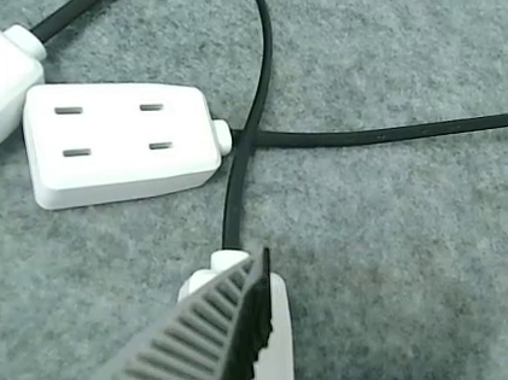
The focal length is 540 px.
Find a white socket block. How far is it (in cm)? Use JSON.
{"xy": [104, 142], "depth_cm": 14.4}
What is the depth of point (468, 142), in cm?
23.2
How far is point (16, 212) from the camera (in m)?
0.15
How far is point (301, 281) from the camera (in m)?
0.18
